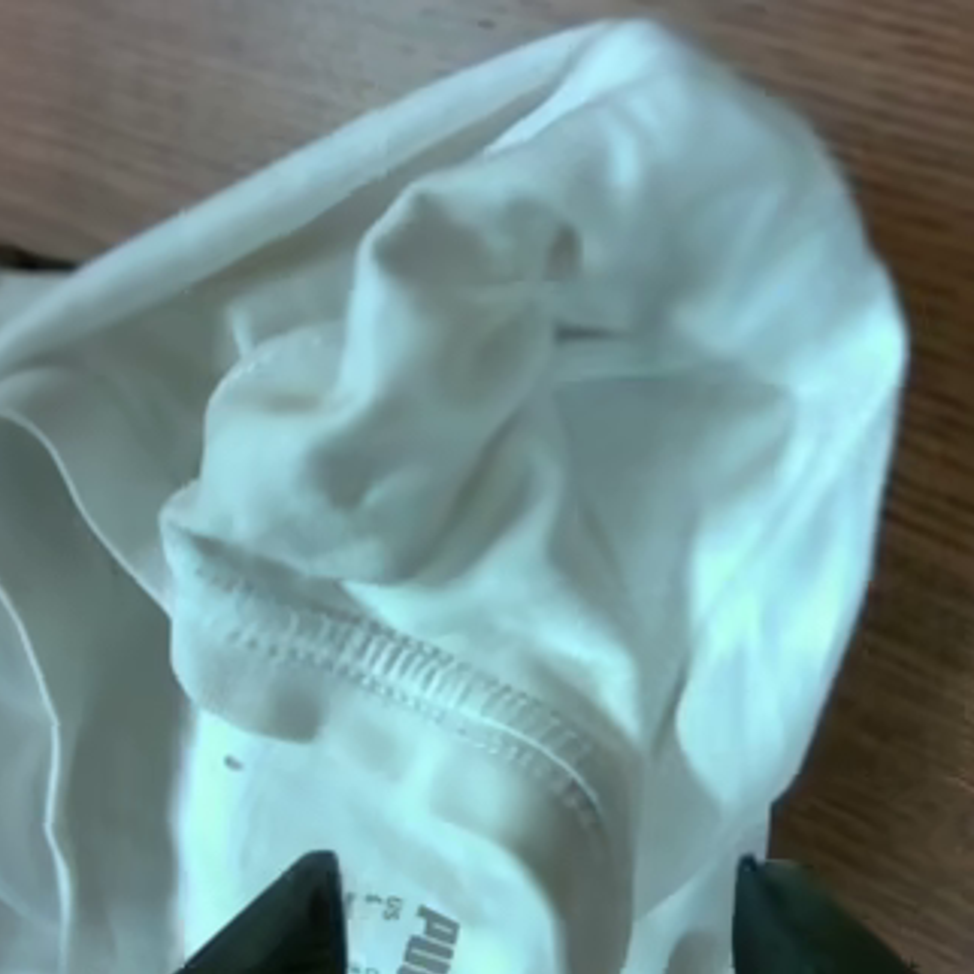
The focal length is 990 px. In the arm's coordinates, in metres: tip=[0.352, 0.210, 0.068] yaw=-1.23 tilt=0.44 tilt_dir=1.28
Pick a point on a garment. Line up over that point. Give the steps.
Garment: pixel (361, 573)
Spot straight below the gripper: (665, 760)
Error right in the picture ≈ -0.033 m
Error up in the picture ≈ 0.027 m
Picture right, in the arm's axes = (cos(yaw), sin(yaw)) = (cos(-1.23), sin(-1.23)) = (0.334, -0.942)
Picture up, in the arm's axes = (-sin(yaw), cos(yaw)) = (0.942, 0.334)
Move = error right × picture right + error up × picture up = -0.033 × (0.334, -0.942) + 0.027 × (0.942, 0.334) = (0.014, 0.040) m
Goal = tip + move = (0.352, 0.210) + (0.014, 0.040) = (0.366, 0.250) m
Length of the move = √(0.014² + 0.040²) = 0.042 m
Lined up already (within 0.02 m)? 0.042 ≥ 0.02, so no
